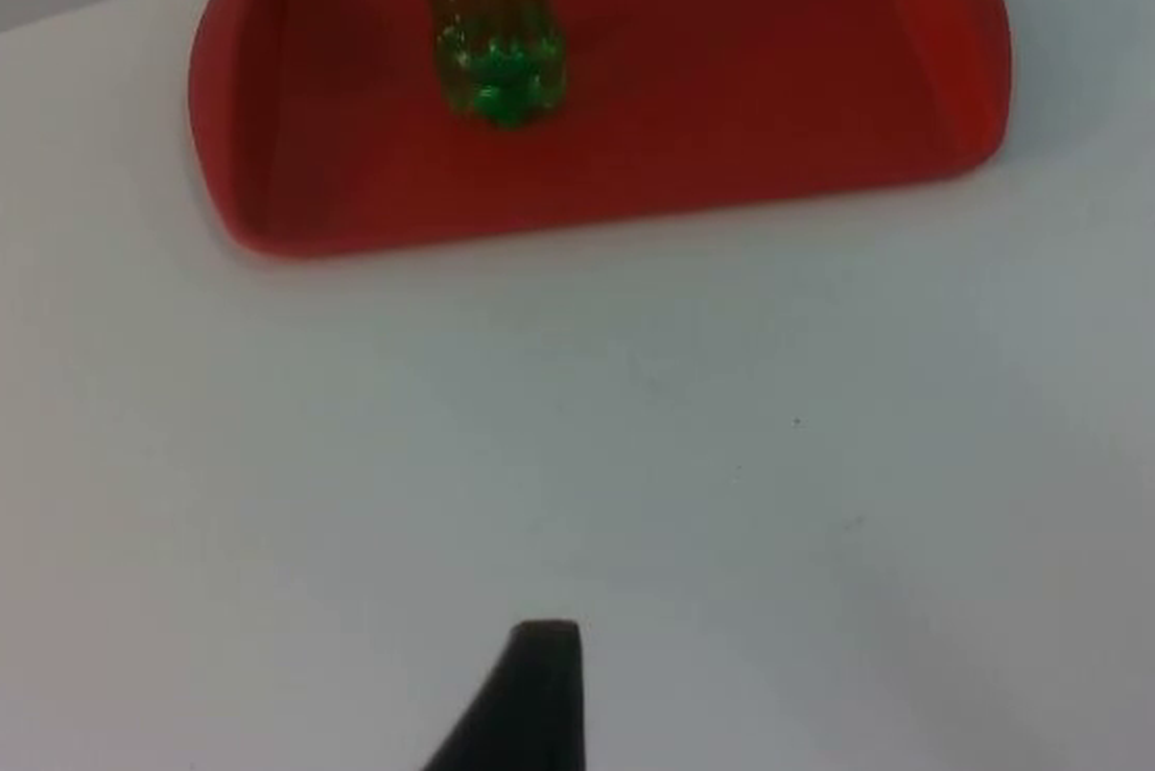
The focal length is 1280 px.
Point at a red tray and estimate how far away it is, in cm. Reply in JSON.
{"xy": [786, 30], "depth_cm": 64.8}
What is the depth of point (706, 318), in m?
0.532
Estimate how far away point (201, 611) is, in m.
0.458
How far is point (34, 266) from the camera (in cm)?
57.7
